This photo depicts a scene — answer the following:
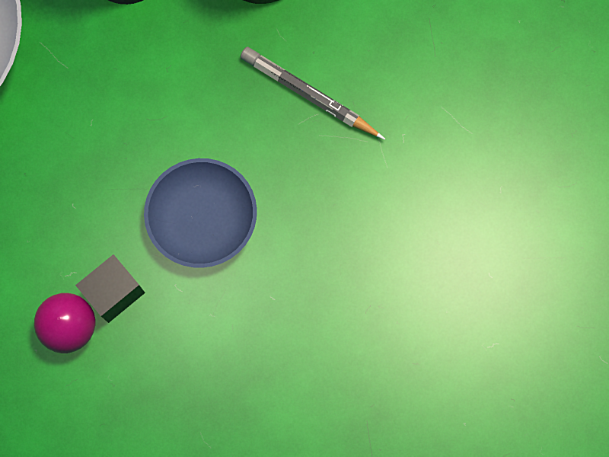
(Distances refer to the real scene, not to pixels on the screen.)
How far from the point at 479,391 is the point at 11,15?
44.3cm

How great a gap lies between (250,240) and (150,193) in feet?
0.265

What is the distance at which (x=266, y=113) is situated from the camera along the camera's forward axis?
861 millimetres

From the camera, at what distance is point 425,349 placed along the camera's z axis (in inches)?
32.29

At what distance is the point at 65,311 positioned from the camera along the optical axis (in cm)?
78.4

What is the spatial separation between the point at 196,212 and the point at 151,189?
1.49 inches

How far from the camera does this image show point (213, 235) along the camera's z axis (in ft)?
2.739

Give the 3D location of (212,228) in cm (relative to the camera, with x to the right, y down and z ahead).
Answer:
(-6.8, 0.0, 83.6)

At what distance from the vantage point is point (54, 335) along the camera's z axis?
2.566 feet

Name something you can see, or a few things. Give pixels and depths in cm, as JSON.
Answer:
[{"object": "bowl", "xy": [200, 212], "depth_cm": 83.9}, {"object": "block", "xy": [110, 289], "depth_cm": 79.6}]

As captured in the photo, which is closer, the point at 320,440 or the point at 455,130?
the point at 320,440

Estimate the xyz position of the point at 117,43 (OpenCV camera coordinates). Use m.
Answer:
(-0.144, -0.143, 0.874)

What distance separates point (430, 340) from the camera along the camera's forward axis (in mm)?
822

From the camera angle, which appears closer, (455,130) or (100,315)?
(100,315)

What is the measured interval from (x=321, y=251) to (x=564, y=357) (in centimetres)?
19.2

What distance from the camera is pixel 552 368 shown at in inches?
32.17

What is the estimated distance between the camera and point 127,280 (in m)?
0.798
